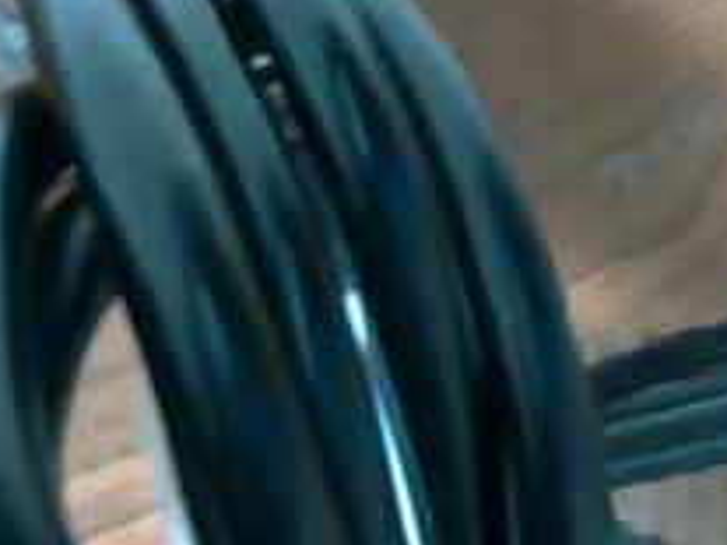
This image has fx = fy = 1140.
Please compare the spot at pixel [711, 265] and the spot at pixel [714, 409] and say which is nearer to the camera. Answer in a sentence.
The nearer to the camera, of the spot at pixel [711, 265] and the spot at pixel [714, 409], is the spot at pixel [714, 409].

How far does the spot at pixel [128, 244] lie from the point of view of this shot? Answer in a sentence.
From the viewpoint of this photo, the spot at pixel [128, 244] is 76 mm away.

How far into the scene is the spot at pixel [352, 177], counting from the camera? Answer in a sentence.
The estimated depth of the spot at pixel [352, 177] from the camera is 80 mm.

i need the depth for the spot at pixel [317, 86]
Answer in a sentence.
The depth at the spot at pixel [317, 86] is 82 mm.

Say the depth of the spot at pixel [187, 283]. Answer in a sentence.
The depth of the spot at pixel [187, 283] is 75 mm.

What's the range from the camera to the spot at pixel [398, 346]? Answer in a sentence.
The range from the camera to the spot at pixel [398, 346] is 79 mm.

